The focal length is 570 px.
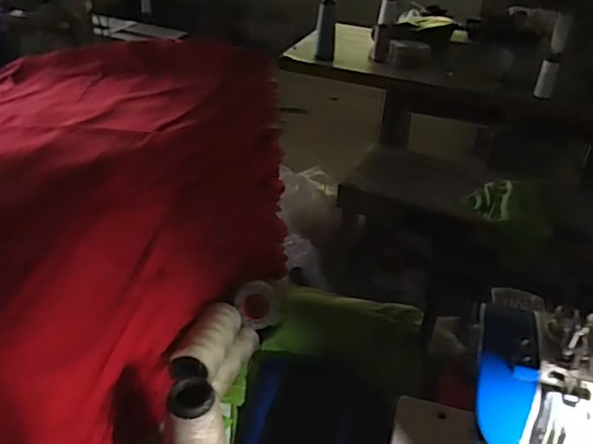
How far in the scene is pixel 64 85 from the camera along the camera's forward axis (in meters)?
0.876

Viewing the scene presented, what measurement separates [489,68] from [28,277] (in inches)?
63.88

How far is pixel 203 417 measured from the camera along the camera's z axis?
504mm

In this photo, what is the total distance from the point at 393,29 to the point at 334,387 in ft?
4.683

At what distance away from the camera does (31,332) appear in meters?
0.436

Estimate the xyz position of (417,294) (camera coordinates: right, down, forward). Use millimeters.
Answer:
(453, 271, 2092)

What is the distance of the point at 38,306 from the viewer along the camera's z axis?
1.457 ft

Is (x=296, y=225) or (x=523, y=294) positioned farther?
(x=296, y=225)

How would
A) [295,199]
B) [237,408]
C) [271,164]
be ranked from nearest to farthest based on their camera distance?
[237,408], [271,164], [295,199]

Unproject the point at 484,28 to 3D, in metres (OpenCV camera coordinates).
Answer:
(0.578, -0.596, 1.719)

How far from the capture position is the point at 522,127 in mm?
1955

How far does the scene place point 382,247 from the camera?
2086 millimetres

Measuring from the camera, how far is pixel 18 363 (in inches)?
16.54

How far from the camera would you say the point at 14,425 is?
41.3cm

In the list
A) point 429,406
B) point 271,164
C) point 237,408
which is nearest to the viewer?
point 429,406

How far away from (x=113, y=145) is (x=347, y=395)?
389 millimetres

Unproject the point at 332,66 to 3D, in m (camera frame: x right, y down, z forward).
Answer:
(0.115, -0.497, 1.806)

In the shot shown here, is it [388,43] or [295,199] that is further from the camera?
[295,199]

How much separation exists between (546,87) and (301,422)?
136.3 cm

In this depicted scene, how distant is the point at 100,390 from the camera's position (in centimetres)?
51.0

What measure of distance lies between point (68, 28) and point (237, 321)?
6.373 feet

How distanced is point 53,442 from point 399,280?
177.1cm

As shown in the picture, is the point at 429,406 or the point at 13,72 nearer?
the point at 429,406
